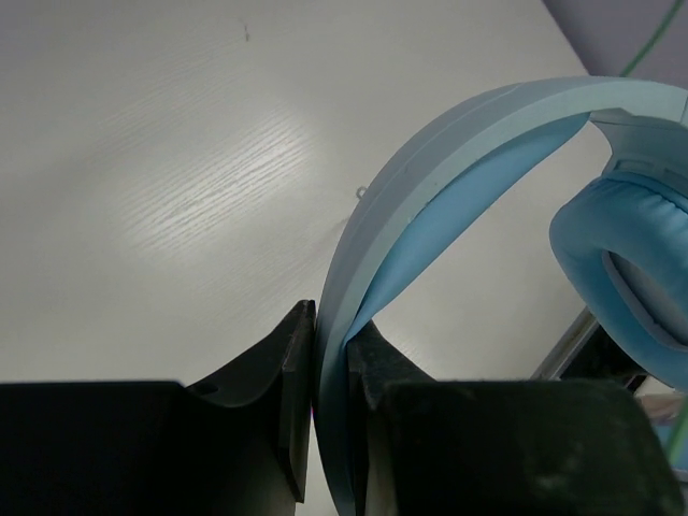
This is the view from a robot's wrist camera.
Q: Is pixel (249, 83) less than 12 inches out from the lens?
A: No
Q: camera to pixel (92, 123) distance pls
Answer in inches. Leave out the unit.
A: 14.7
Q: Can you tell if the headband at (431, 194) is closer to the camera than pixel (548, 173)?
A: Yes
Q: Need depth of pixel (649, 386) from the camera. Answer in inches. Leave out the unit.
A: 21.0
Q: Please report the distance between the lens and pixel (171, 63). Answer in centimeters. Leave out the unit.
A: 41.0
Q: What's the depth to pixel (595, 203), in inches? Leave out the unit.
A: 6.5
